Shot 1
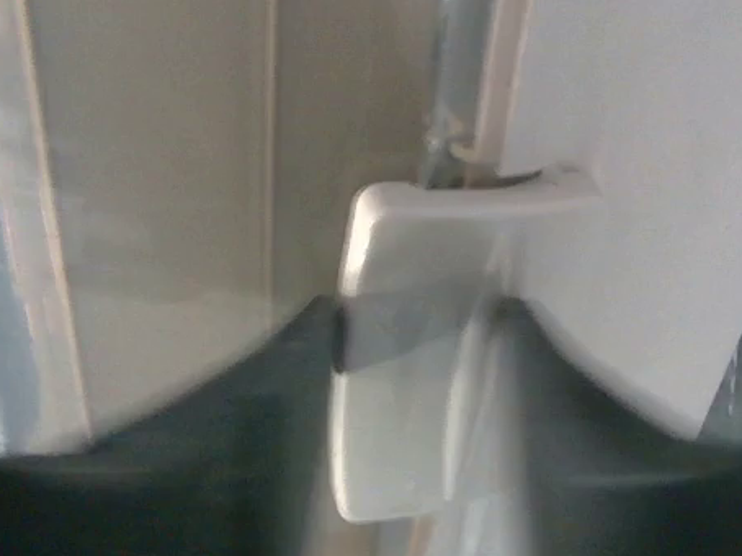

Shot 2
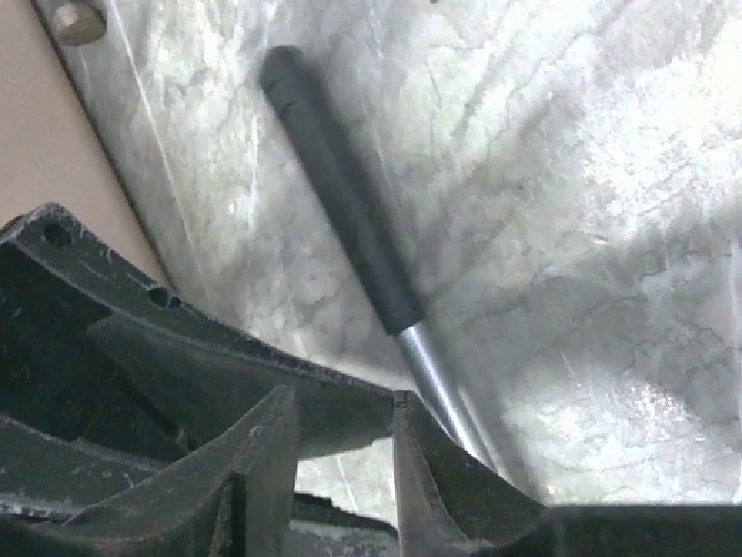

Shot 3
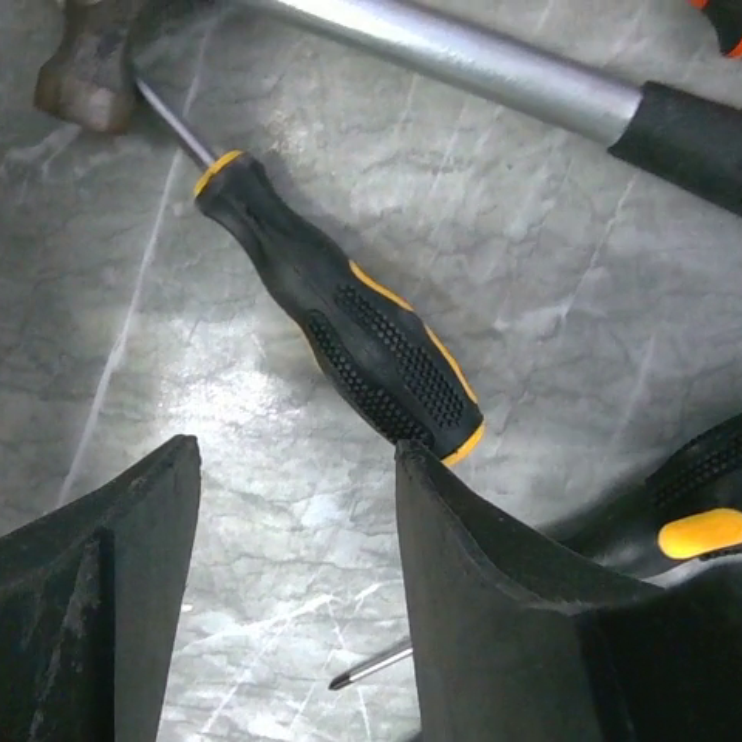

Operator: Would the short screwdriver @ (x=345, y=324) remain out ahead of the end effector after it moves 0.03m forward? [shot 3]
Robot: No
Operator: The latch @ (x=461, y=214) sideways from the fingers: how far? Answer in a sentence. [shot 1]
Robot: It comes to 0.008m to the right.
